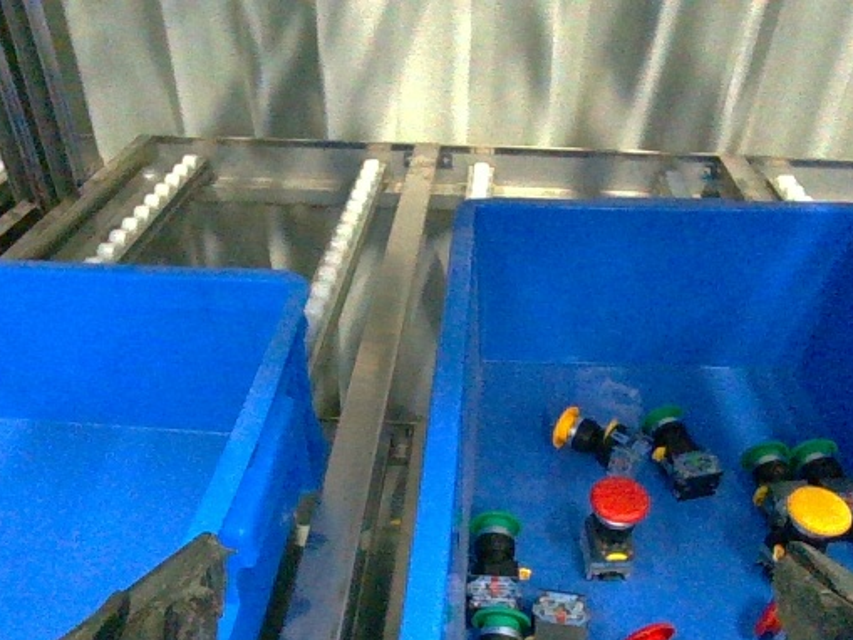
Estimate the camera's range to the yellow button at <816, 511>. Report lengths in cm. A rough figure will do. Number only.
47
What's the minimum gripper opening that fits around the red button at <619, 500> (cm)? A rough figure will do. Number only.
4
What's the depth to the red button at <619, 500> (cm)? A rough figure will do. Number only.
47
